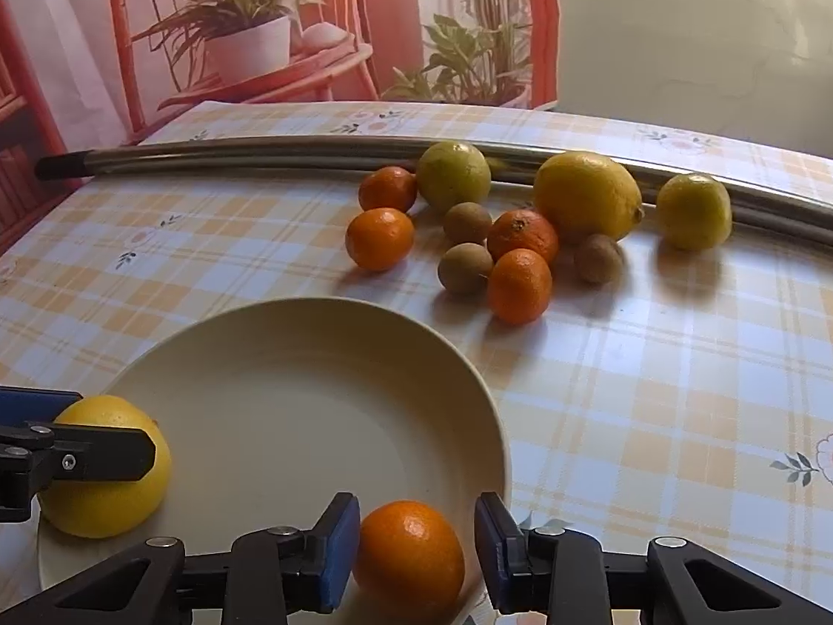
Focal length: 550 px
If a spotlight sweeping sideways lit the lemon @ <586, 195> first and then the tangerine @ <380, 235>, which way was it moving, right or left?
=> left
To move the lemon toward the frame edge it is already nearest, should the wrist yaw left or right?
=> left
